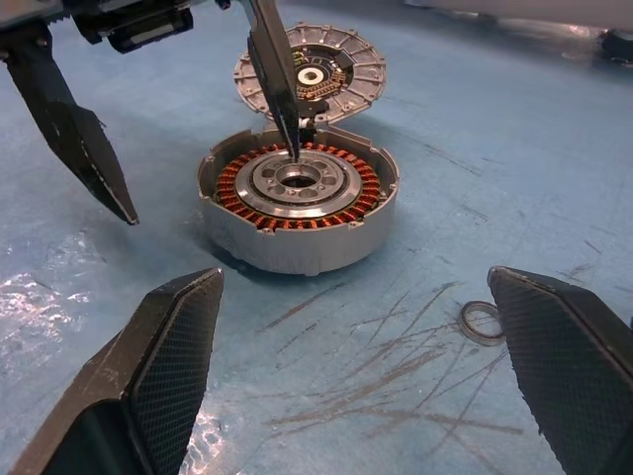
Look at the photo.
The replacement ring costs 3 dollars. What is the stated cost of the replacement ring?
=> The replacement ring costs 3 dollars.
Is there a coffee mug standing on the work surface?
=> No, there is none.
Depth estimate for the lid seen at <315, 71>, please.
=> 24.9 centimetres.
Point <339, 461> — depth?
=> 12.2 centimetres.
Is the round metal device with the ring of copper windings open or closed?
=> It is open.
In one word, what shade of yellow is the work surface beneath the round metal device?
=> Blue.
